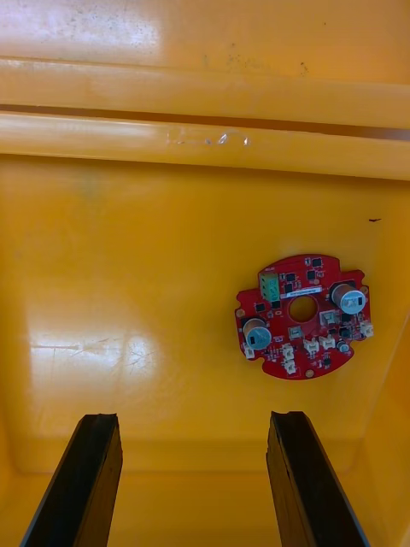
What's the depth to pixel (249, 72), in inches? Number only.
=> 7.0
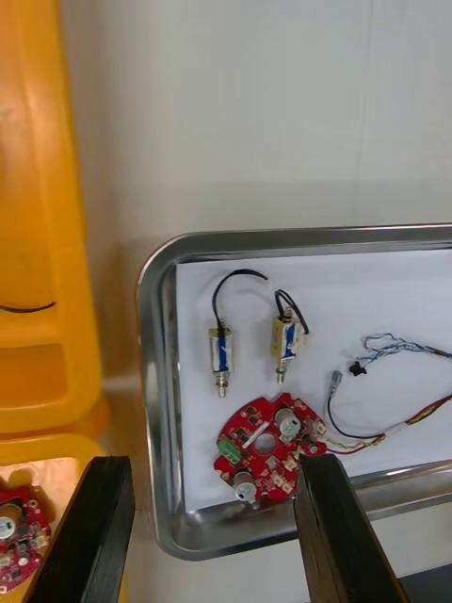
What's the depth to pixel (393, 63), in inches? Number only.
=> 9.8
